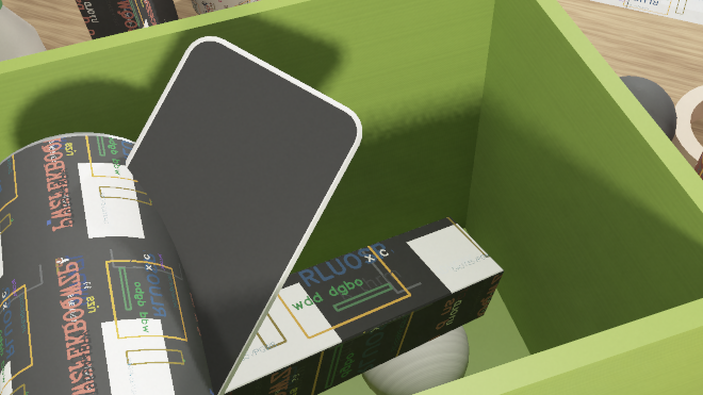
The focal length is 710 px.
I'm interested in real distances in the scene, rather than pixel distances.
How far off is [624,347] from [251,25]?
0.666 feet

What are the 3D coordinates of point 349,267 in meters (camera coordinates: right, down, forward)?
(-0.001, 0.035, 0.350)

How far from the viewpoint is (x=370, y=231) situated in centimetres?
46.4

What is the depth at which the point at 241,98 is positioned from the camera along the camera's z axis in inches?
10.29

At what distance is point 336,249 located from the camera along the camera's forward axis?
468 mm

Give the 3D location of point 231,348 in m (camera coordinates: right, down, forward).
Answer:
(-0.044, 0.056, 0.261)

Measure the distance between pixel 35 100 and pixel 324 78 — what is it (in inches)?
5.17

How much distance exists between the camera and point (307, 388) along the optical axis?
1.068 ft

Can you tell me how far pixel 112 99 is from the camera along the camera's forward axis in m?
0.32

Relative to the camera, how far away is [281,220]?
262 millimetres

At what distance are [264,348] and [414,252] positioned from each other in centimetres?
10.0

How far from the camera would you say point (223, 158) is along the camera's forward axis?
261mm

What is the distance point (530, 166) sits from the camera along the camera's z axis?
0.36 meters

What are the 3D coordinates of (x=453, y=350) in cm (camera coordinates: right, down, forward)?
(5.5, 8.3, 38.3)

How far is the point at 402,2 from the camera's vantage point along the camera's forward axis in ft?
1.08

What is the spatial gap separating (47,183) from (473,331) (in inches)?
11.31

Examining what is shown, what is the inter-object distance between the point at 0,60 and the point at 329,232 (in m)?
0.25
